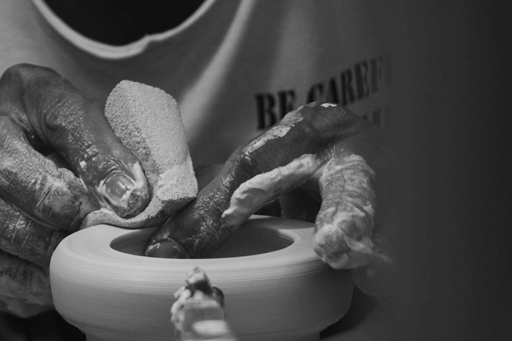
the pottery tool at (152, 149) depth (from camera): 0.74 m.
